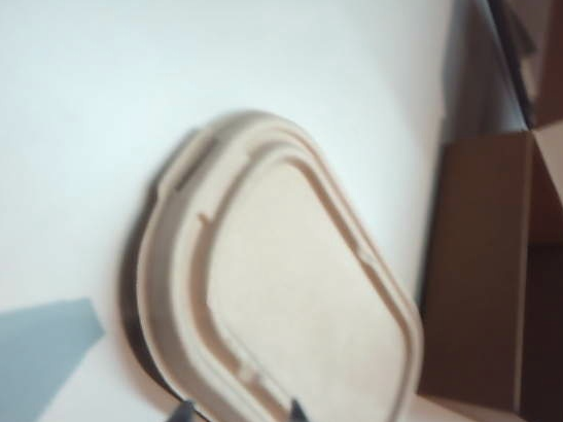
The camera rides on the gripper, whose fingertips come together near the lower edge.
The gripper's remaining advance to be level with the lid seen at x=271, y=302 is 7.9 cm.
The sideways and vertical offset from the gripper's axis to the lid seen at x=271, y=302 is 0.2 cm to the right and 3.2 cm down.
